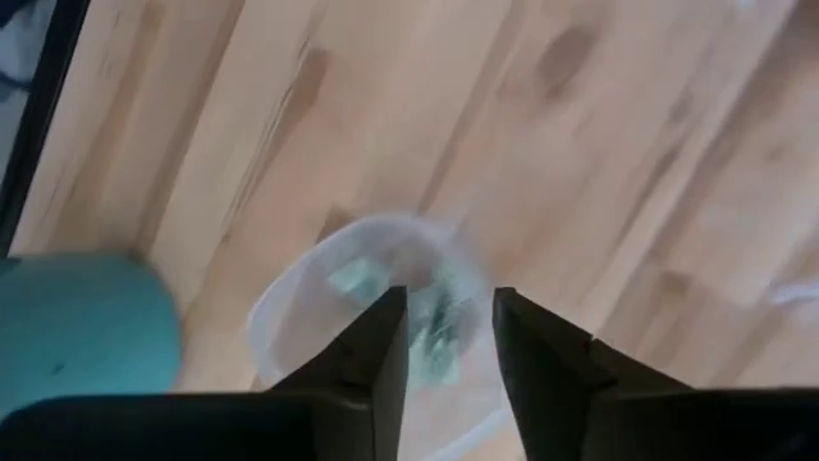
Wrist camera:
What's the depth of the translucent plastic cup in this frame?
19.1 cm.
